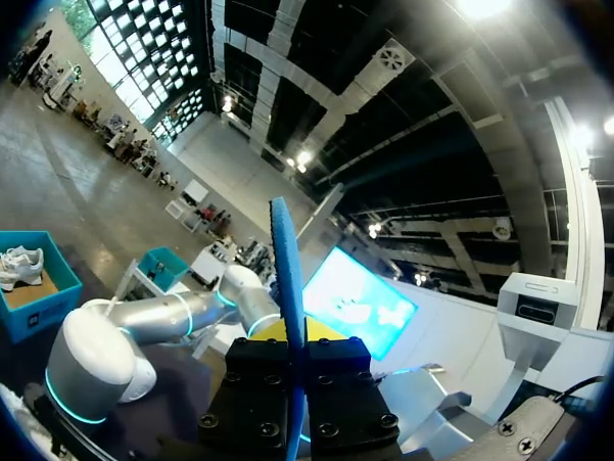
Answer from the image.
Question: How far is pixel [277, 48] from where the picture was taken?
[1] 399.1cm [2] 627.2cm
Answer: [1]

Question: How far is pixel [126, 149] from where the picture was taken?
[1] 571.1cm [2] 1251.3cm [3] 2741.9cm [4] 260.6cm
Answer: [1]

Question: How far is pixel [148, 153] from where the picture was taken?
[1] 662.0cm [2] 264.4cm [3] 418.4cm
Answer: [1]

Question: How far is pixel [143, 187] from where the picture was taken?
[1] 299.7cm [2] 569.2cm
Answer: [2]

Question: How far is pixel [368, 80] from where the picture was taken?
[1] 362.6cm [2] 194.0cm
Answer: [1]

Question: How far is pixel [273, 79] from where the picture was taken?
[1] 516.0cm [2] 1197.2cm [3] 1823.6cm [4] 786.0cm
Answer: [1]

